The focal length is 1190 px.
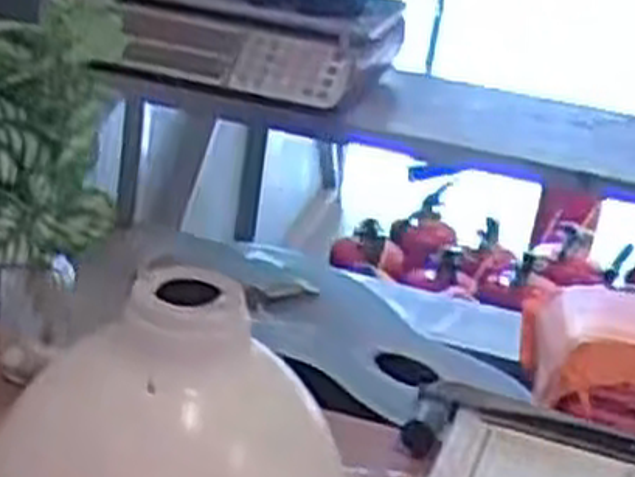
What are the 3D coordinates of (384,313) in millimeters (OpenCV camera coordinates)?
(84, 94, 1510)

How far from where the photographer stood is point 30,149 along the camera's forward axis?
33.95 inches

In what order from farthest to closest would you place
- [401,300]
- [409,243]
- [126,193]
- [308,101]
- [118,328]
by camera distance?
[409,243]
[126,193]
[401,300]
[308,101]
[118,328]

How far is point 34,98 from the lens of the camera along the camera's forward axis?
3.080 ft

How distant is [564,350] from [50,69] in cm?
73.6

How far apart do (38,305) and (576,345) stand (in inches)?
25.85

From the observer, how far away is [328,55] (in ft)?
4.496

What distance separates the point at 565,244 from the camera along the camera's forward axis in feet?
7.998

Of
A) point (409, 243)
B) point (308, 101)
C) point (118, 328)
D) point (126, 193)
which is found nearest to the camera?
point (118, 328)

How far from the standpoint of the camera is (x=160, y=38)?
1358 millimetres

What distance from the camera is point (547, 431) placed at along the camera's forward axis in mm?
987

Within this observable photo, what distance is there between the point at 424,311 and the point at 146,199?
819 millimetres

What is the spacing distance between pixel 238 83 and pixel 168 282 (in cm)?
57.6

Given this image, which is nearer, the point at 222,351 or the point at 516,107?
the point at 222,351

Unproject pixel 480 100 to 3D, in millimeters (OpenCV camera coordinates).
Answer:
(189, -160, 1387)

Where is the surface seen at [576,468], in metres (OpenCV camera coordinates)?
(0.204, 0.181, 0.954)

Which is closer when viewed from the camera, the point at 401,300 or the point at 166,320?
the point at 166,320

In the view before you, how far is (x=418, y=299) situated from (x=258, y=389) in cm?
87.0

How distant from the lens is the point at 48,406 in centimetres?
78.0

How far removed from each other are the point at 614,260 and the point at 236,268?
3.204ft

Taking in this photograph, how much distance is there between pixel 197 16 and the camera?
136.4cm

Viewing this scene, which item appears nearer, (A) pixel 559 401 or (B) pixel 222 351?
(B) pixel 222 351

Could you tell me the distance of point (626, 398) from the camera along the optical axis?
131.6cm
